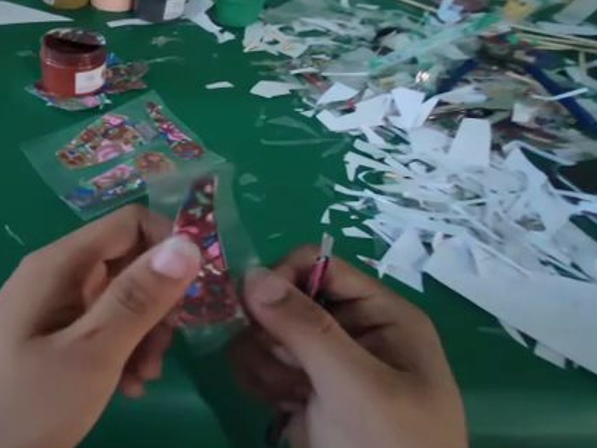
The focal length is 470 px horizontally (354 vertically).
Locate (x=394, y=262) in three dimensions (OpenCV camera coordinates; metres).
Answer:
(0.054, 0.029, 0.350)

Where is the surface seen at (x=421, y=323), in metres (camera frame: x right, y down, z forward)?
(0.037, 0.043, 0.199)

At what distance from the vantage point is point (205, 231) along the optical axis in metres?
0.162

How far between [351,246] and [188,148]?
0.462 ft

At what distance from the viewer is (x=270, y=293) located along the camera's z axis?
0.581 ft

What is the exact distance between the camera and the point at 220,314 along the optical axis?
0.588 feet

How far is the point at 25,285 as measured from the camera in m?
0.141

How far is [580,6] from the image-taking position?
2.172 ft

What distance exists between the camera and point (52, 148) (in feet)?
0.998

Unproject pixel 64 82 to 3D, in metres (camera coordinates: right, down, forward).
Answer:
(-0.177, -0.146, 0.328)

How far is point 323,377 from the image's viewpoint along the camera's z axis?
169 mm

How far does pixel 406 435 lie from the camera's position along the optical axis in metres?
0.169

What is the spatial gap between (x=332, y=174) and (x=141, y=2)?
0.984 ft

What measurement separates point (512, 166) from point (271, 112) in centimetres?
18.7

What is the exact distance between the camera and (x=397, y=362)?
18.5cm

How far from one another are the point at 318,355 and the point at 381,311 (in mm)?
38
